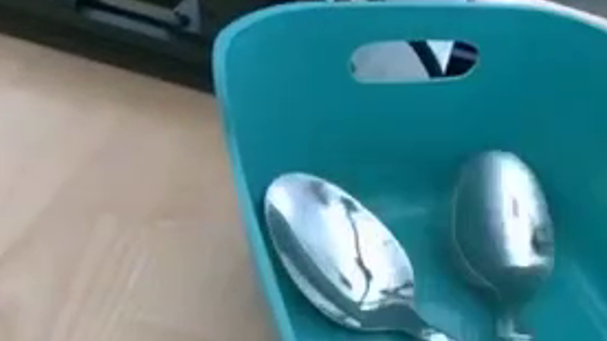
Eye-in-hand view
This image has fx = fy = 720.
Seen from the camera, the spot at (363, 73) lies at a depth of 25.2 cm.
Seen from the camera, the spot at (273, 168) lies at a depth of 23.6 cm.
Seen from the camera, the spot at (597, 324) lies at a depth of 23.1 cm.
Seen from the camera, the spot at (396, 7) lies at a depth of 23.6 cm.
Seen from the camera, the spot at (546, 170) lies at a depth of 26.4 cm.
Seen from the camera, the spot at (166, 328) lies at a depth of 22.4 cm.
